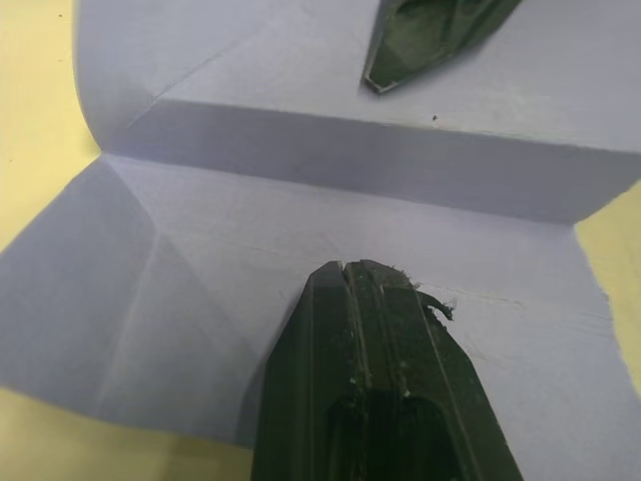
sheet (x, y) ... column 201, row 302
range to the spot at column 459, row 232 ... 10.6 cm
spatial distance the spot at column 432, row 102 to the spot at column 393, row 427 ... 6.7 cm
